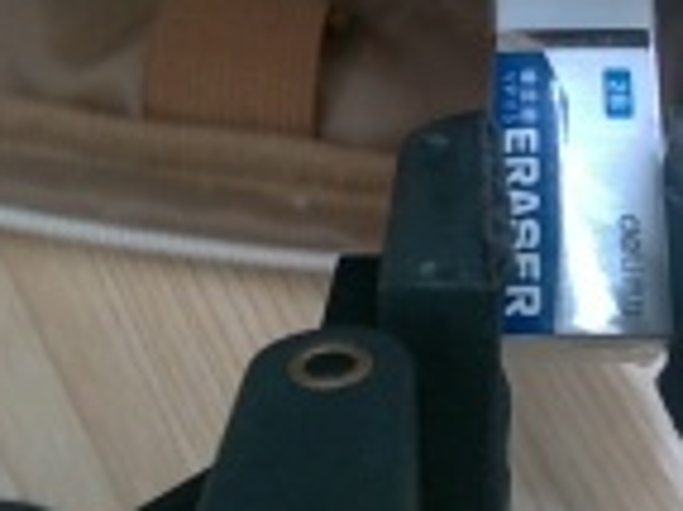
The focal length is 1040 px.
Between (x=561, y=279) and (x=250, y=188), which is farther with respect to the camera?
(x=250, y=188)

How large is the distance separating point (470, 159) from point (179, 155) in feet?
0.236

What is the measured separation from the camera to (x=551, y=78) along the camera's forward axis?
9.1 cm

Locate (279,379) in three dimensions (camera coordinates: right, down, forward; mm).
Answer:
(-4, 8, 70)

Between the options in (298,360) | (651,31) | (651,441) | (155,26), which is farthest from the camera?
(155,26)

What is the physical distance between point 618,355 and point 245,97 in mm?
76

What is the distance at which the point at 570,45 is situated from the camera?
3.63 inches

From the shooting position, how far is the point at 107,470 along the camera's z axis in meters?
0.145

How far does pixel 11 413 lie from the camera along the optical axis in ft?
0.493

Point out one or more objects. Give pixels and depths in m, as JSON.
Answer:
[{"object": "eraser", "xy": [575, 179], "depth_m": 0.090}]

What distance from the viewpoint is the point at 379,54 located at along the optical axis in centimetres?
15.1

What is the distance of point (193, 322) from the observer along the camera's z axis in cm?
15.0

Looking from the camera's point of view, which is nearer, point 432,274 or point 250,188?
point 432,274

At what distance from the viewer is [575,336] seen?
0.088m

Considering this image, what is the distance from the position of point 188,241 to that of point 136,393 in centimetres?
2.2

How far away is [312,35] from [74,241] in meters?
0.046

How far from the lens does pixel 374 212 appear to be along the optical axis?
0.474 feet

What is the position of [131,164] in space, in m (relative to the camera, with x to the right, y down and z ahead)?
(-0.029, -0.013, 0.154)
